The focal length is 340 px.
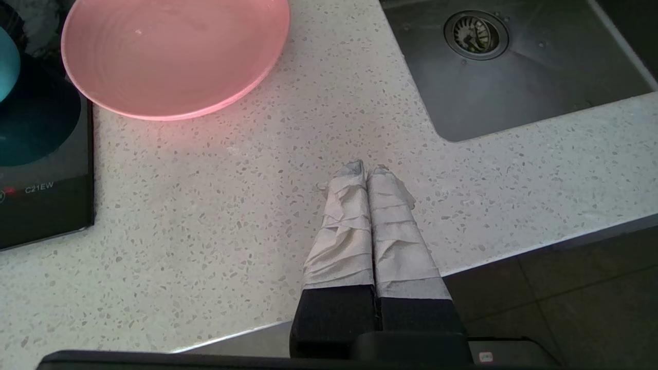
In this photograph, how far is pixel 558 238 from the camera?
0.255 metres

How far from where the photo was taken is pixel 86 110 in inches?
11.86

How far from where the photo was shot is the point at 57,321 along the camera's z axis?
0.244 meters

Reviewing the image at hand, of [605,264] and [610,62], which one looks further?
[605,264]

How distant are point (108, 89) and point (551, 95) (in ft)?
1.267

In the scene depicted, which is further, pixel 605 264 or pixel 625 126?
pixel 605 264

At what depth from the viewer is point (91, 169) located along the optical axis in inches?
11.09

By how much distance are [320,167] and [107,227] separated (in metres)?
0.180

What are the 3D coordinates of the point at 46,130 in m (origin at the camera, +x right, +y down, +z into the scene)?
(-0.253, -0.049, 0.294)

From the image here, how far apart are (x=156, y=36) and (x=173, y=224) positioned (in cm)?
18.8

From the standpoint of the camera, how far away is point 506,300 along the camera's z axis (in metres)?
0.899

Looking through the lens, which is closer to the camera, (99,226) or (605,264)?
(99,226)

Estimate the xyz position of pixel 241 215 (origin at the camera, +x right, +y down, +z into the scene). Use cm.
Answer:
(-7.1, 2.3, 26.8)

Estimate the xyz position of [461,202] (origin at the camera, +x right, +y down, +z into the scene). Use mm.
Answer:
(107, 13, 267)

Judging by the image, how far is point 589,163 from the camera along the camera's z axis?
27.4 centimetres

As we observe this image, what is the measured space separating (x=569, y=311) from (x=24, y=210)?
3.686 ft

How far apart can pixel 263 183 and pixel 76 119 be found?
0.605ft

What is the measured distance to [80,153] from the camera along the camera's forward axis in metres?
0.285

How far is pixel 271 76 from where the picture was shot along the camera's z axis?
308 mm

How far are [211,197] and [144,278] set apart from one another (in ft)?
0.258

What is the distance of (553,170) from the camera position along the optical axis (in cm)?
27.2
